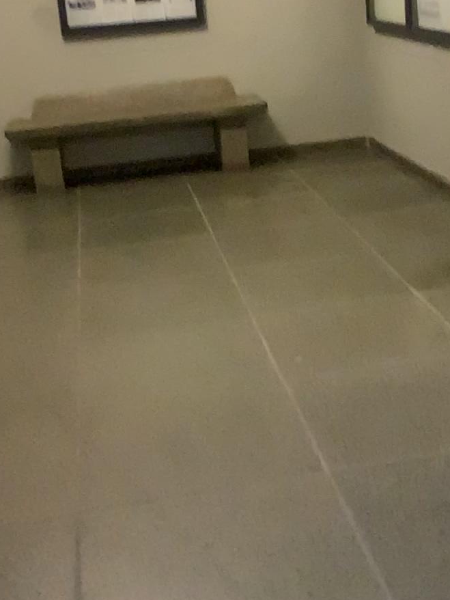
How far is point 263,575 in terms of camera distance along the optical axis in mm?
2591

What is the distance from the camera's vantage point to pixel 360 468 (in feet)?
9.87

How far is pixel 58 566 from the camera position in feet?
8.94

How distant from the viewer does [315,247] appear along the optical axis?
498 cm

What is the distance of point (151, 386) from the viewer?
145 inches

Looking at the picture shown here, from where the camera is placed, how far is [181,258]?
5025 mm
